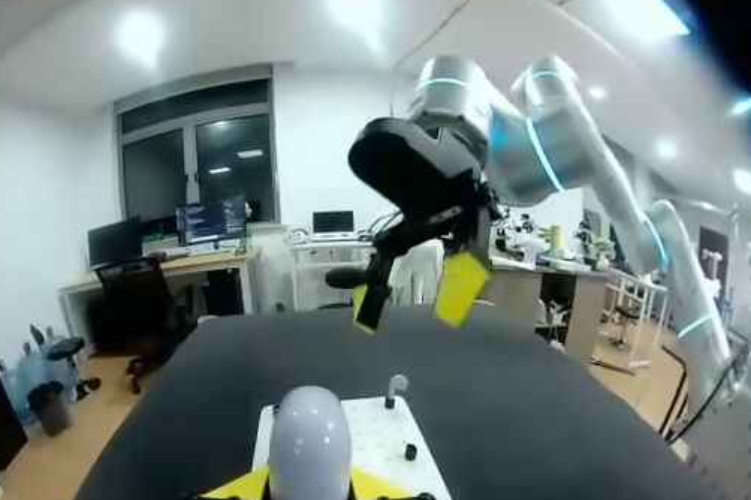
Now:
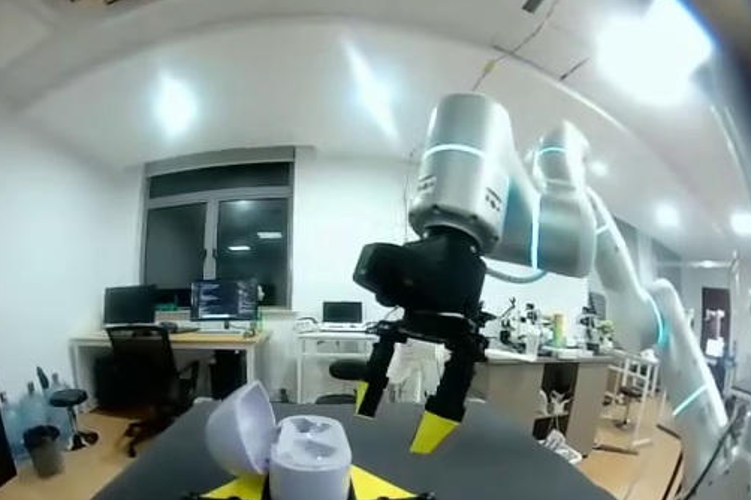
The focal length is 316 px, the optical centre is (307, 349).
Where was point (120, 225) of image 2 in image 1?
[94, 165]
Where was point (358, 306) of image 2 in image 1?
[349, 215]
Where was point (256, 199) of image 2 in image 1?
[234, 119]
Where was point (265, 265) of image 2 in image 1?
[250, 183]
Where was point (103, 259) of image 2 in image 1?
[82, 202]
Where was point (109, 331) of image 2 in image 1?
[98, 272]
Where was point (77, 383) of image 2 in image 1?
[72, 331]
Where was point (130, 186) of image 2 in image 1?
[101, 125]
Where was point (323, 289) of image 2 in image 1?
[312, 200]
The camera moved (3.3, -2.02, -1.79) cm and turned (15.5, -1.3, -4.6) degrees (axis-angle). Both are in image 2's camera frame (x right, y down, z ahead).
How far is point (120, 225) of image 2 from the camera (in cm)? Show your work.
In image 1: (94, 165)
Lens distortion: too large to triangulate
Estimated depth ~ 268.3 cm
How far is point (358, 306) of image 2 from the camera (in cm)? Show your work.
In image 1: (349, 215)
Lens distortion: too large to triangulate
Estimated depth ~ 267.5 cm
